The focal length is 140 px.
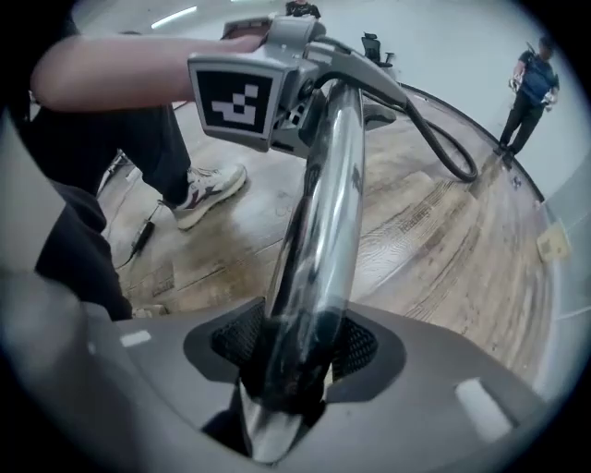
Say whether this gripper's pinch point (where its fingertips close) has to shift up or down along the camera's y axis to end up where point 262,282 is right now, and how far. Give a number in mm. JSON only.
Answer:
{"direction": "down", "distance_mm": 54}

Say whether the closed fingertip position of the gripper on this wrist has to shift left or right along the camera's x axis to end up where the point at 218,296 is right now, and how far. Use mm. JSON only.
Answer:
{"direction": "left", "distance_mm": 172}

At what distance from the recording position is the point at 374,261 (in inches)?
11.42

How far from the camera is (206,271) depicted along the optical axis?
317mm

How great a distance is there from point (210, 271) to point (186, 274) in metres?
0.080

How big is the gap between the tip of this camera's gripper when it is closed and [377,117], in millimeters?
199

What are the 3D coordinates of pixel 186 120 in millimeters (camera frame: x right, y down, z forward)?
(-1358, -1411, 1201)

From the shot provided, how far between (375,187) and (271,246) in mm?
355

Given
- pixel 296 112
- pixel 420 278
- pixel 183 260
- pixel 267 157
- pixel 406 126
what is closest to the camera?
pixel 296 112

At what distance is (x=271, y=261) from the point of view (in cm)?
31.5

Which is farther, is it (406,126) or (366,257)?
(406,126)

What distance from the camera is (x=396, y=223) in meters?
0.327

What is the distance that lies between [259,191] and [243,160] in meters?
0.224

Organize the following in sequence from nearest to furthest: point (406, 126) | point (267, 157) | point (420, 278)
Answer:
point (420, 278), point (267, 157), point (406, 126)

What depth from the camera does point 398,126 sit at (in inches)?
23.56

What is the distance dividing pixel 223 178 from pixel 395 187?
0.534 meters

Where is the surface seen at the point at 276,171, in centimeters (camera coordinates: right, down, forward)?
(-6.6, -21.4, 45.8)

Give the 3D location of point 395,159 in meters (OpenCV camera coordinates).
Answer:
(0.393, -0.292, 0.448)

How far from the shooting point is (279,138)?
0.104 meters

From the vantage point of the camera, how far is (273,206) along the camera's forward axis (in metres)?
0.388

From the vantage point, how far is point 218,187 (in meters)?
0.369

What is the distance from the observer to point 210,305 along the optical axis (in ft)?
0.911

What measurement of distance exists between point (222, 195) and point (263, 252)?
235 mm

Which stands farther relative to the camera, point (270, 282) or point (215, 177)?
point (215, 177)

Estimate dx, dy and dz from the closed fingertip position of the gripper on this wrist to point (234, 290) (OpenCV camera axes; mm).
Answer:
(-132, 75, 183)

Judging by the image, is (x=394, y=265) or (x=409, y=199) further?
(x=409, y=199)

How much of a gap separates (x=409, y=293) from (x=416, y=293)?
21mm
